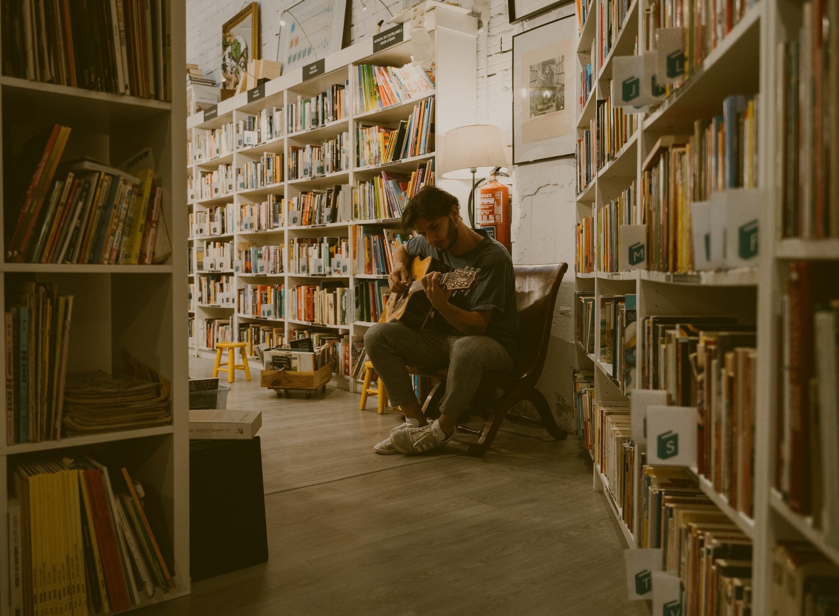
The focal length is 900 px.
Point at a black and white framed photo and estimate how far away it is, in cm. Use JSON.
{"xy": [543, 92], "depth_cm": 458.7}
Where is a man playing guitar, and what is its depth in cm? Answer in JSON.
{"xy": [452, 327], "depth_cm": 425.2}
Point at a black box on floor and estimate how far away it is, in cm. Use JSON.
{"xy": [225, 507], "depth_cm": 296.7}
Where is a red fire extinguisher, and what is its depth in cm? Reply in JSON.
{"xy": [496, 211], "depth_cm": 467.0}
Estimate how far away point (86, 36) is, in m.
2.68
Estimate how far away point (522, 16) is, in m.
4.65
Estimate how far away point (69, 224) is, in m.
2.69
